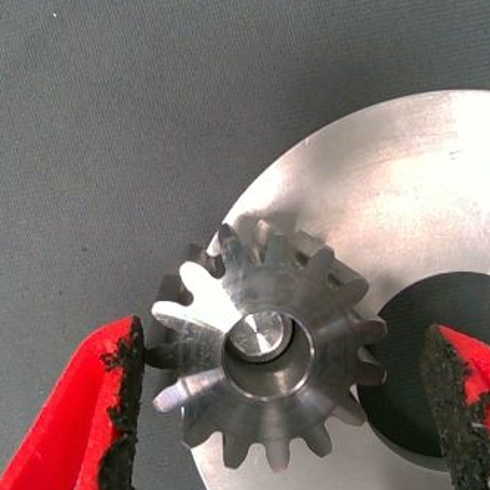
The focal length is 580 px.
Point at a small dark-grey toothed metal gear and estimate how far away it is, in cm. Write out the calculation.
Pixel: (267, 354)
Edge pixels: (167, 342), (364, 349)
Size in pixels = √((364 − 167)² + (349 − 342)²) = 197 px
Physical size ≈ 3.2 cm
Depth = focal length × physical size ÷ size in pixels = 580 × 3.2 ÷ 197 = 9.4 cm
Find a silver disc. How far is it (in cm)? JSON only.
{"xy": [427, 185], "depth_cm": 13.2}
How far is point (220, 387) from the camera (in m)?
0.092
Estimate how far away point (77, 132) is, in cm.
14.1
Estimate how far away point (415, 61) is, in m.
0.137
